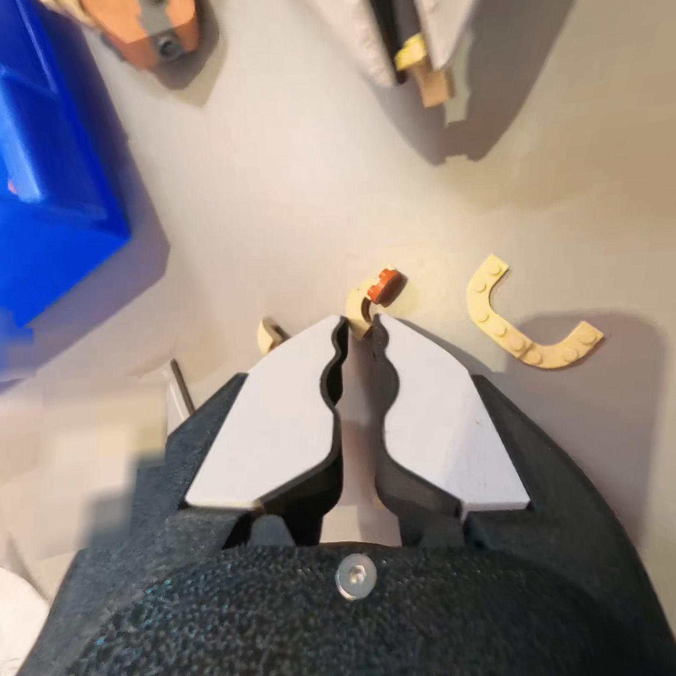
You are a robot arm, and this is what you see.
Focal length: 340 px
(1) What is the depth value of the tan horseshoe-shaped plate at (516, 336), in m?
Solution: about 0.120 m
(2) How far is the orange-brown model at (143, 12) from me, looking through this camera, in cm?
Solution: about 15.4 cm
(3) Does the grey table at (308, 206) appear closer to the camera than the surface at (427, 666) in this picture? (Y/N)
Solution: N
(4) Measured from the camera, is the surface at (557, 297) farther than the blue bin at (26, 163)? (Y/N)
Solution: N
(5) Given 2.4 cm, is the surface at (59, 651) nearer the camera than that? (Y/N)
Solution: N
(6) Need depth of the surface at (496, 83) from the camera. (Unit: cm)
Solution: about 12.1 cm
